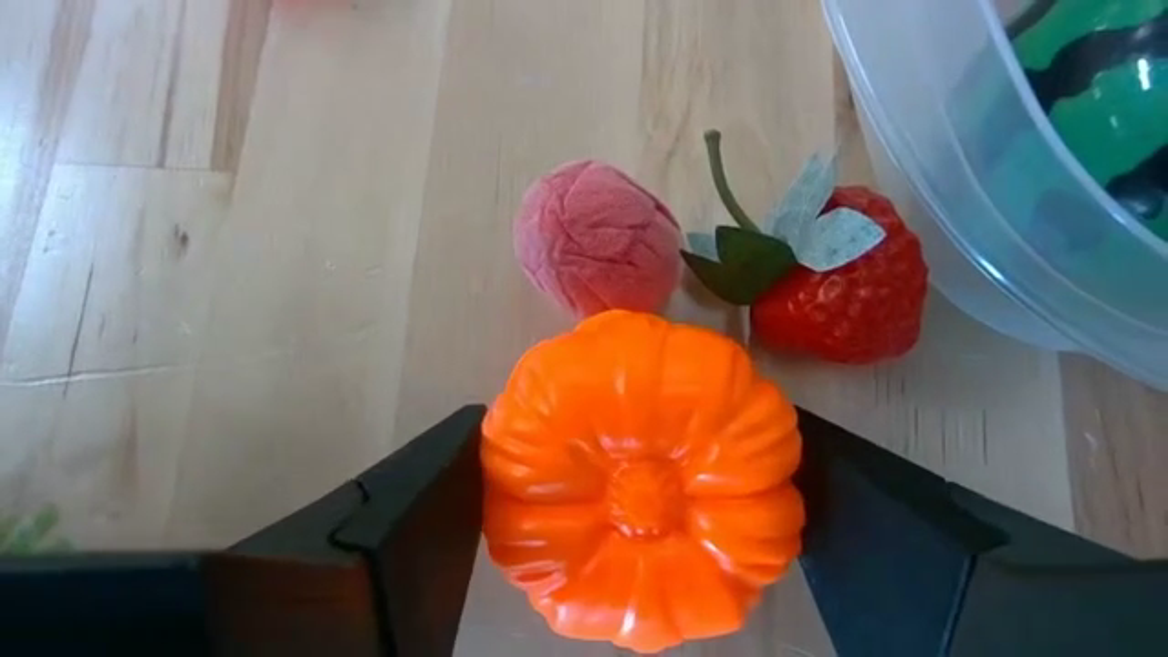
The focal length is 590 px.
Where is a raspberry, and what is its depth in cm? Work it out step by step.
Location: (597, 238)
Endpoints: (527, 189), (669, 296)
Size in pixels = √((669 − 527)² + (296 − 189)²) = 178 px
Physical size ≈ 3.6 cm
Depth = focal length × physical size ÷ size in pixels = 590 × 3.6 ÷ 178 = 11.9 cm
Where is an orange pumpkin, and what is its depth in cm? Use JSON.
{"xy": [637, 479], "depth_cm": 8.6}
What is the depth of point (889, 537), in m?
0.073
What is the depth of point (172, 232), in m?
0.127
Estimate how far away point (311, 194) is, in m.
0.128
